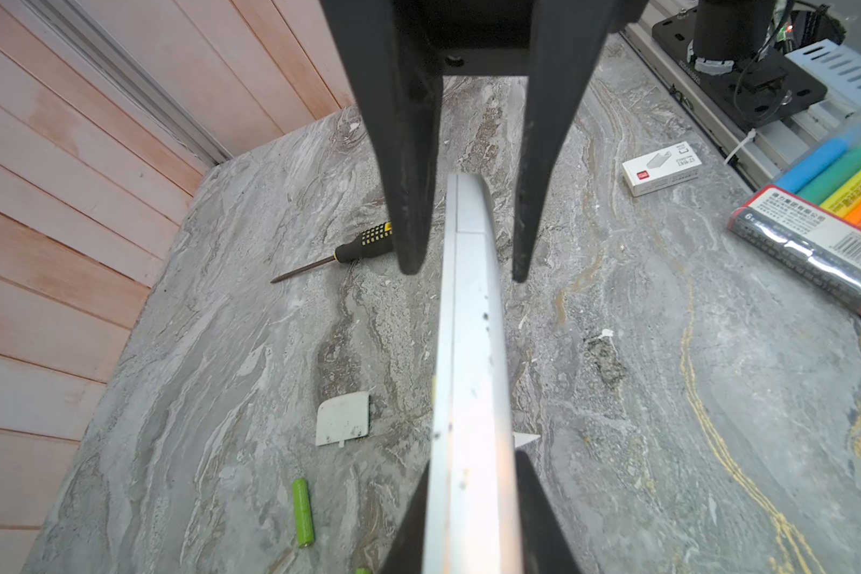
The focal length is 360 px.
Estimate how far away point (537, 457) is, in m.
0.243
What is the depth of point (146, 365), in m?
0.426
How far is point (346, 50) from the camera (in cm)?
9.2
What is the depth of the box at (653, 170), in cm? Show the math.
Physical span ≈ 6.2 cm
Edges: (625, 181), (697, 156)
Apparent span = √((697 − 625)² + (181 − 156)²) = 76 px
Distance from the camera = focal length × physical span / apparent span = 360 × 6.2 / 76 = 29.4 cm
